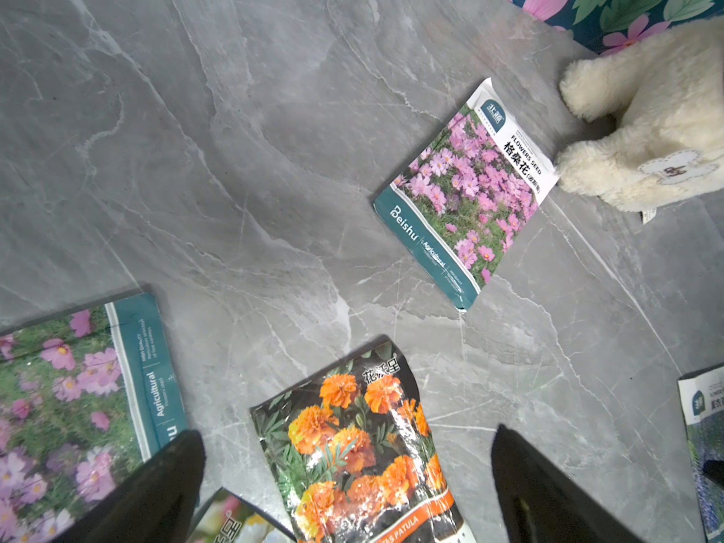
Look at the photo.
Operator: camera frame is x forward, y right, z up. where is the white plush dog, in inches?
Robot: [9.1, 9.9, 5.1]
